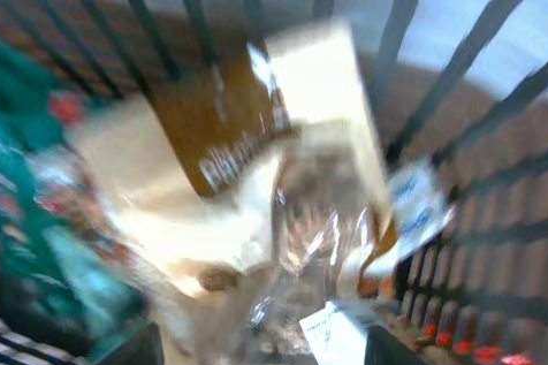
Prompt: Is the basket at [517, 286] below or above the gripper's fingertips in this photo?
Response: above

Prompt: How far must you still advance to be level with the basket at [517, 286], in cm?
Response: 7.1 cm

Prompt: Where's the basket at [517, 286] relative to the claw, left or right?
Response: right

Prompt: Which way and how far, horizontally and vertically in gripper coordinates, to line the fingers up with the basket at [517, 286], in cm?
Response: right by 11.7 cm; down by 3.4 cm

